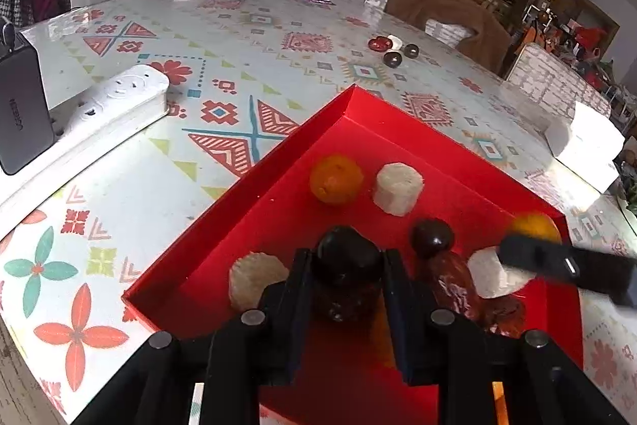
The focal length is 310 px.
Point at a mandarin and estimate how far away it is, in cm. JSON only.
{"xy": [335, 179], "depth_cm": 18.5}
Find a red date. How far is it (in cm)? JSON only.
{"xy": [453, 285], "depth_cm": 15.6}
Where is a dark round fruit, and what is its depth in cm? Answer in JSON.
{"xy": [346, 252], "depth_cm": 11.3}
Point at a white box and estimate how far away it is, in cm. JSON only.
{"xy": [585, 143], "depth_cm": 40.1}
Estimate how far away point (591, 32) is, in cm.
214.9
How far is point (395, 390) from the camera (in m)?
0.126
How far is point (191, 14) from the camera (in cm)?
36.0
